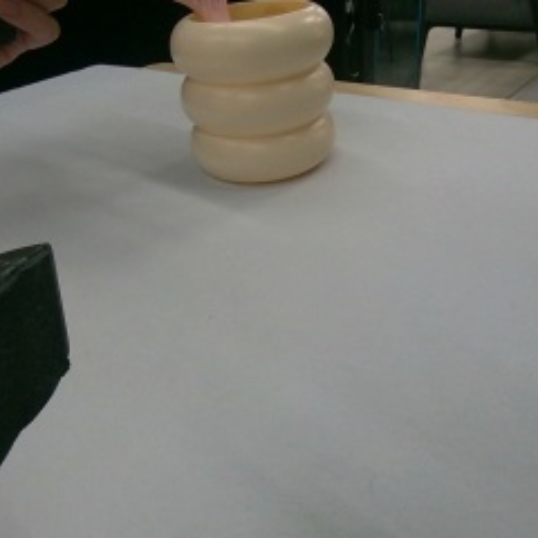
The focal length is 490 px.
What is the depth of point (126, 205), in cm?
32.2
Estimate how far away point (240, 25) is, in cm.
27.1
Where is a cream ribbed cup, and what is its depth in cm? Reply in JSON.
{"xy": [254, 95], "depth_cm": 29.1}
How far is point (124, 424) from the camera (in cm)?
17.7
